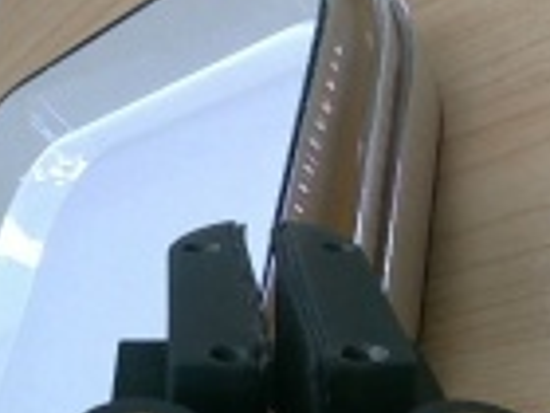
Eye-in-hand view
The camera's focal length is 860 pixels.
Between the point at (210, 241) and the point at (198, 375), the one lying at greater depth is the point at (210, 241).
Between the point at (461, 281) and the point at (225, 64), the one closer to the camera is the point at (461, 281).
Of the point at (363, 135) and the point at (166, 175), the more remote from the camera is the point at (166, 175).
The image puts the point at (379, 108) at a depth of 12.1 centimetres.
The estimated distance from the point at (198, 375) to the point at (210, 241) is 2.6 centimetres.
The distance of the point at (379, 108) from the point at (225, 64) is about 8.5 centimetres.
